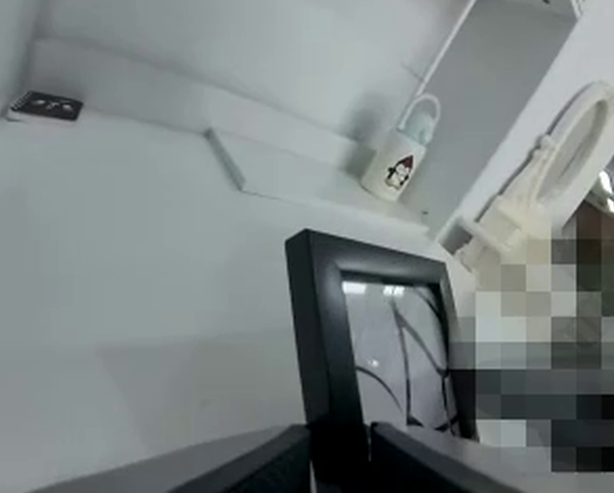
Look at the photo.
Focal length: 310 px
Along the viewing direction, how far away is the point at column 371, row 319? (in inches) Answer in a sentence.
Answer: The depth is 4.9 inches.
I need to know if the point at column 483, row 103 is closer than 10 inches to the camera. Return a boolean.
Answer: false
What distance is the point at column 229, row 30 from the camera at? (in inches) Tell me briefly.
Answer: Estimated at 17.6 inches.
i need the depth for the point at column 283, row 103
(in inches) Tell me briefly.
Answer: Roughly 22.1 inches.
